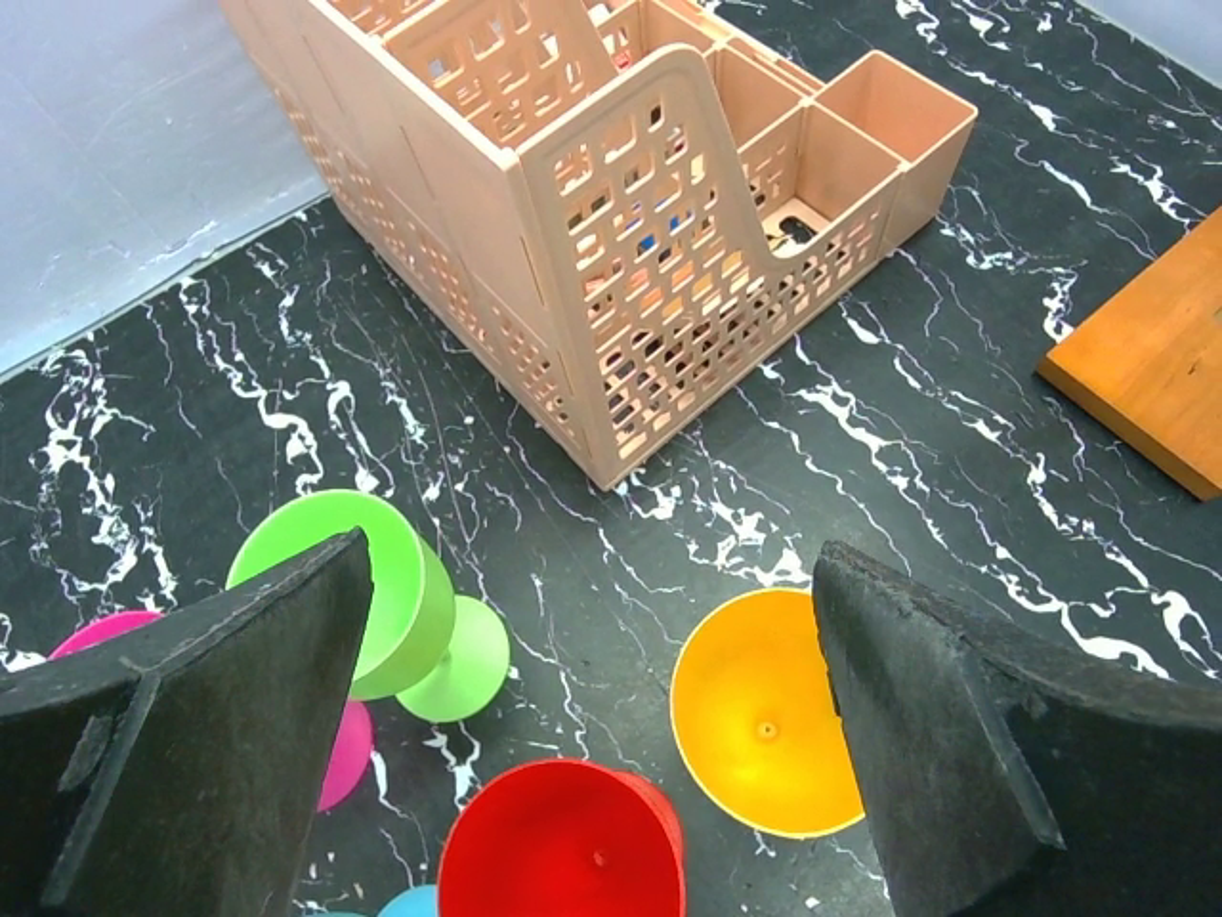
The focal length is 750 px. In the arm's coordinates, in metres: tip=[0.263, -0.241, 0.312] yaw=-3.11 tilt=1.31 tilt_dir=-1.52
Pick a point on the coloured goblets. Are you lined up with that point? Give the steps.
Coloured goblets: pixel (766, 734)
Where the gripper would land if lowered vertically: (646, 725)
Gap right in the image ≈ 0.060 m
Gap up in the image ≈ -0.011 m
Image right, in the arm's axes = (cos(yaw), sin(yaw)) = (cos(-3.11), sin(-3.11)) = (-1.000, -0.032)
Image up, in the arm's axes = (-sin(yaw), cos(yaw)) = (0.032, -1.000)
Move = gap right × image right + gap up × image up = 0.060 × (-1.000, -0.032) + (-0.011) × (0.032, -1.000) = (-0.060, 0.009) m
Goal = tip + move = (0.263, -0.241) + (-0.060, 0.009) = (0.203, -0.232) m
Length of the move = √((-0.060)² + 0.009²) = 0.061 m
Lined up (within 0.02 m)? 0.061 ≥ 0.02, so no
